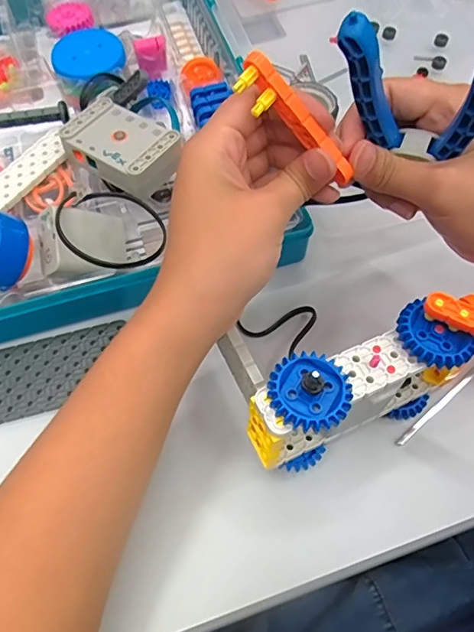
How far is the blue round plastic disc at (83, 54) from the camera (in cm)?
41.8
